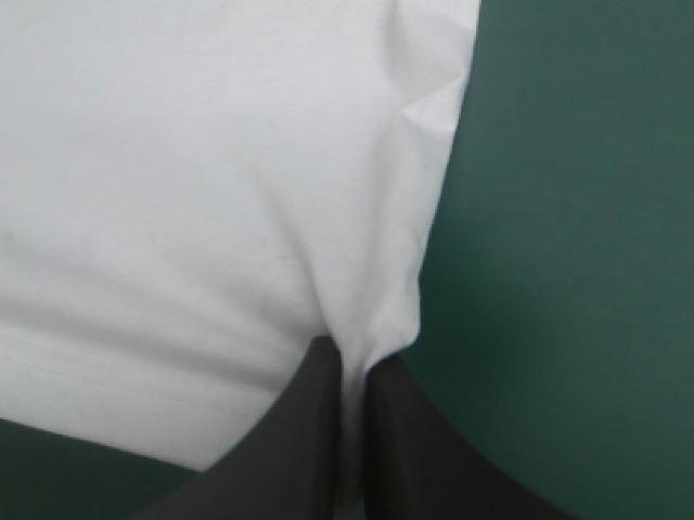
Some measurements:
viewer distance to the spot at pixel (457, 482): 0.067m.
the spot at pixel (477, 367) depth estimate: 0.204m.
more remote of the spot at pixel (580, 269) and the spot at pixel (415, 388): The spot at pixel (580, 269).
